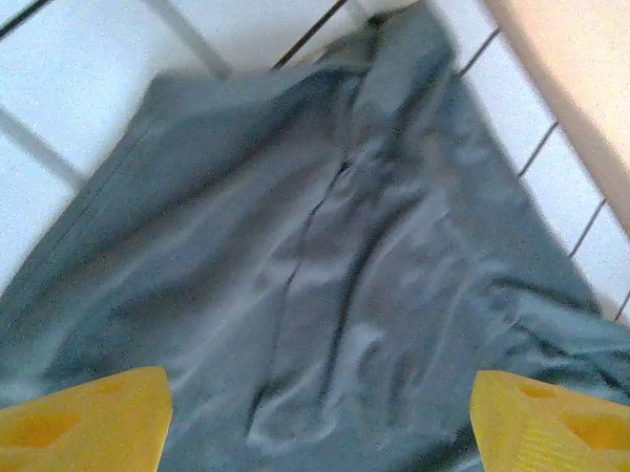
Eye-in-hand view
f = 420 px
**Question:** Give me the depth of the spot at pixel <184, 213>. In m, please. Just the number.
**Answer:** 0.233

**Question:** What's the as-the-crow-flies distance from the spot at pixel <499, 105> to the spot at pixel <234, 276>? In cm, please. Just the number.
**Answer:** 25.3

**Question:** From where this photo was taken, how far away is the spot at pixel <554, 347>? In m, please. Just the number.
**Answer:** 0.376

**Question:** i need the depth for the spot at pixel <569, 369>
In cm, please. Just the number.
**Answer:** 37.9

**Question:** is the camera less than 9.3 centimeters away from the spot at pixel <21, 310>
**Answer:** No

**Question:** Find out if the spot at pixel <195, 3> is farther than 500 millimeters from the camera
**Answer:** No

